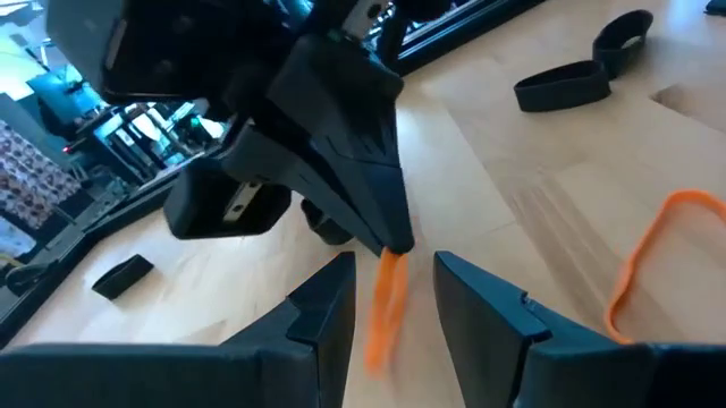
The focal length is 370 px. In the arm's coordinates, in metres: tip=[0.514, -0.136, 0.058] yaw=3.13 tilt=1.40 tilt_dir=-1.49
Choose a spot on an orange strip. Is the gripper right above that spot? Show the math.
Orange strip: pixel (699, 197)
Going straight down, the gripper lands at: (467, 378)
Gap right in the image ≈ 0.107 m
Gap up in the image ≈ 0.039 m
Image right, in the arm's axes = (cos(yaw), sin(yaw)) = (cos(3.13), sin(3.13)) = (-1.000, 0.012)
Image up, in the arm's axes = (-sin(yaw), cos(yaw)) = (-0.012, -1.000)
Move = gap right × image right + gap up × image up = 0.107 × (-1.000, 0.012) + 0.039 × (-0.012, -1.000) = (-0.107, -0.038) m
Goal = tip + move = (0.514, -0.136) + (-0.107, -0.038) = (0.407, -0.174) m
Length of the move = √((-0.107)² + (-0.038)²) = 0.114 m
Lined up (within 0.02 m)? 0.114 ≥ 0.02, so no
